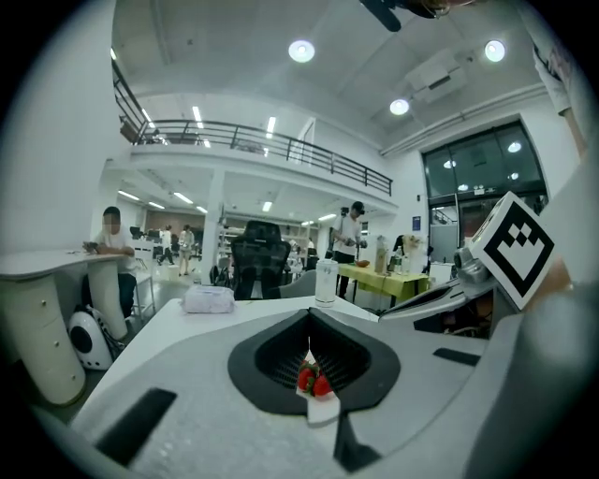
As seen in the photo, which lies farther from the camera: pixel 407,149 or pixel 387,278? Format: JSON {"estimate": "pixel 407,149"}
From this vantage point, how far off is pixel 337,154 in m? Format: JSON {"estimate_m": 3.83}
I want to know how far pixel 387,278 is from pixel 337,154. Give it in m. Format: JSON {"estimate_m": 3.92}
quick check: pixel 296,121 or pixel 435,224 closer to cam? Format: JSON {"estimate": "pixel 435,224"}
